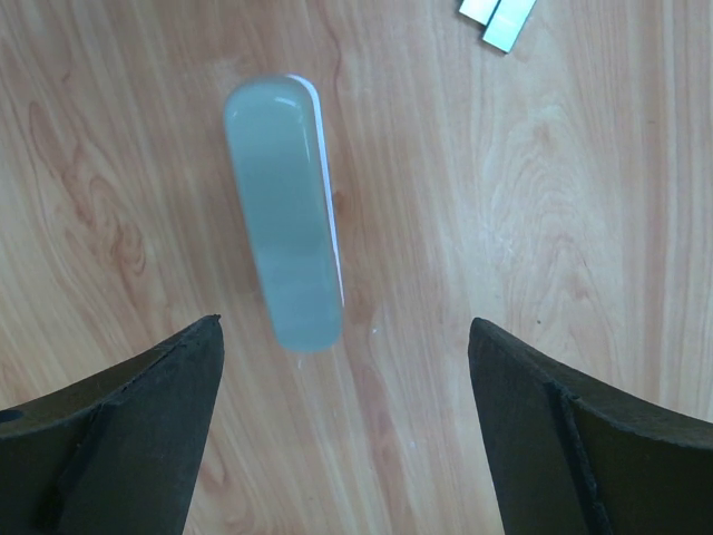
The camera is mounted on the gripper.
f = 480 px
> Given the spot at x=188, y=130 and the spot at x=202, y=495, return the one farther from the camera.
the spot at x=202, y=495
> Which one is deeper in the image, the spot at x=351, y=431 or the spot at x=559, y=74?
the spot at x=351, y=431
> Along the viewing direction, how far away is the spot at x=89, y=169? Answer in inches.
8.1 in
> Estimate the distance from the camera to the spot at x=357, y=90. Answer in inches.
7.8 in
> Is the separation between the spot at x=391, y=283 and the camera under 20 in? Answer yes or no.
yes
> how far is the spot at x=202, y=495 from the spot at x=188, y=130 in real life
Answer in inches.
7.6 in
